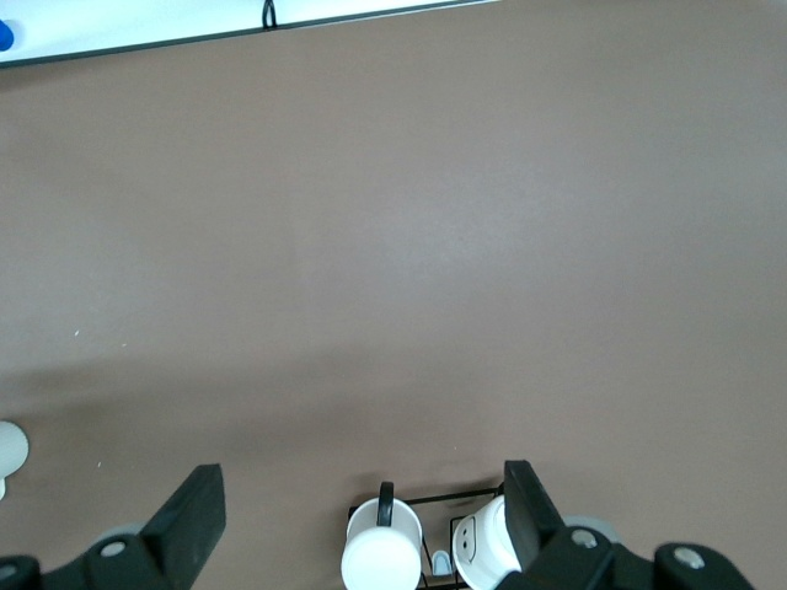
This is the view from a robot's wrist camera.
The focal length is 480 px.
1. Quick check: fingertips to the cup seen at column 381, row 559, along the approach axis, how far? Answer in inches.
12
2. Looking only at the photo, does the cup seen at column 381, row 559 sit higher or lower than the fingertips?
lower
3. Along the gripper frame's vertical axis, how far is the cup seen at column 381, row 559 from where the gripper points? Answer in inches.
10 down
